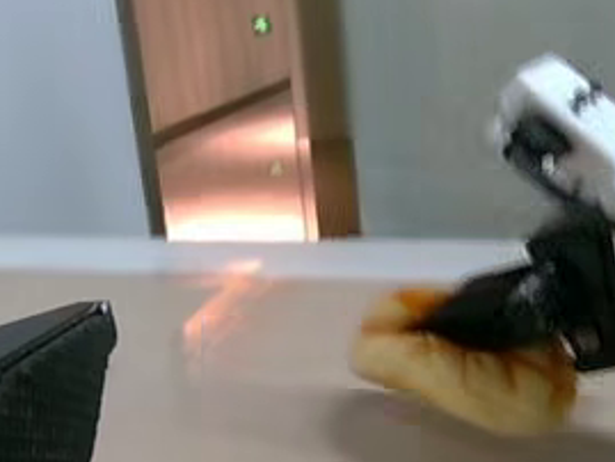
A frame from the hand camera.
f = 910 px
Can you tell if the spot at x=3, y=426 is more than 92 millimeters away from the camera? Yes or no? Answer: no
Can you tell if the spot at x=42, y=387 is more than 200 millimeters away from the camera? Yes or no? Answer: no
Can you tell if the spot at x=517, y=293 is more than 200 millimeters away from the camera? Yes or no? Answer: yes
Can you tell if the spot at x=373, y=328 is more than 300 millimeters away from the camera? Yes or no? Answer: yes
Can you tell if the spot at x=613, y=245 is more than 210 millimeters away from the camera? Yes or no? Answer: yes
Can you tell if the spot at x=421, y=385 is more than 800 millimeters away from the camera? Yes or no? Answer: no
